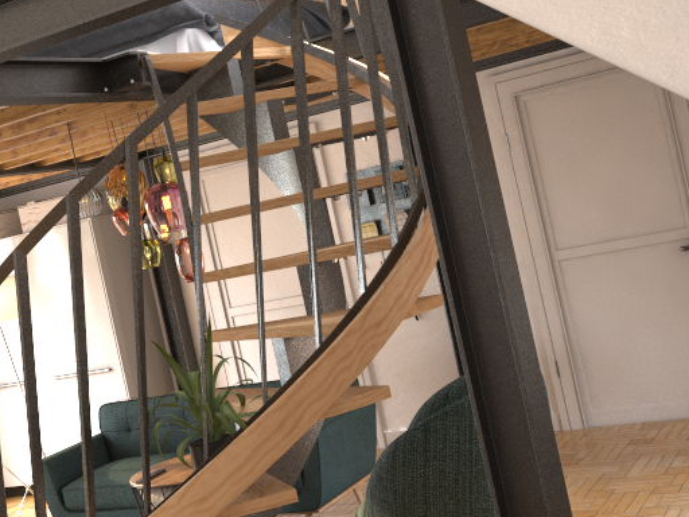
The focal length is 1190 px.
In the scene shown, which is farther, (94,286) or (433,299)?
(94,286)

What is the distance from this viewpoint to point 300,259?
14.5ft

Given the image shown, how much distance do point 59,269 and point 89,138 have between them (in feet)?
7.63

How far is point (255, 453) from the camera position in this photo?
3671 mm

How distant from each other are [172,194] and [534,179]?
9.03 feet

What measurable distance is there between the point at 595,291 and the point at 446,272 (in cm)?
496

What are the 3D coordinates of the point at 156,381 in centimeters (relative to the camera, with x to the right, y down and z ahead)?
(-141, 93, 889)

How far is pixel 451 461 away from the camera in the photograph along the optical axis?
452cm

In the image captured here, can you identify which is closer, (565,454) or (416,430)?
(416,430)

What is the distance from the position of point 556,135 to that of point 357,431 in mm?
2311

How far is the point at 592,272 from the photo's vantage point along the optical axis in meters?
7.60

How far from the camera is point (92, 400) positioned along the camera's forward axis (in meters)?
8.70

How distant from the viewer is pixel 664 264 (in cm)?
742

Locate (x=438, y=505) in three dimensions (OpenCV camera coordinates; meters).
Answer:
(0.35, 0.92, 4.55)

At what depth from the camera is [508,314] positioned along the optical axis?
2.78m

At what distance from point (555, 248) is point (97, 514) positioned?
3263mm

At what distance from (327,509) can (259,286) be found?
11.5 feet

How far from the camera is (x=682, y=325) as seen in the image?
24.3 ft

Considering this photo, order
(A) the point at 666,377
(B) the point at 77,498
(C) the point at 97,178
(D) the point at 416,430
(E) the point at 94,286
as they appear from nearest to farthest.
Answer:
(C) the point at 97,178, (D) the point at 416,430, (B) the point at 77,498, (A) the point at 666,377, (E) the point at 94,286

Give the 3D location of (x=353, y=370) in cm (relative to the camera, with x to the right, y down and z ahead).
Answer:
(3, 36, 381)

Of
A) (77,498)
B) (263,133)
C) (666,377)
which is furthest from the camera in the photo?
(666,377)

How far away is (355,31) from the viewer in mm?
5158

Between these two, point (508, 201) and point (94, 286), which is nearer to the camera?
point (508, 201)
